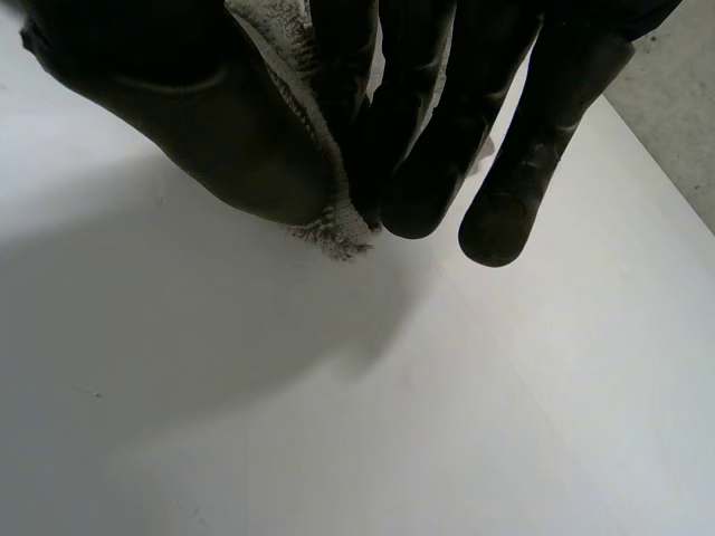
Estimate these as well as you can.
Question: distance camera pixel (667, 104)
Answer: 21.9 inches

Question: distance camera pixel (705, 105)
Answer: 21.0 inches

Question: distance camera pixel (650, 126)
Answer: 22.6 inches

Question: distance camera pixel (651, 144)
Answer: 22.8 inches

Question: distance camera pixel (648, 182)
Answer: 19.7 inches

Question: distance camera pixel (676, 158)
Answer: 22.4 inches

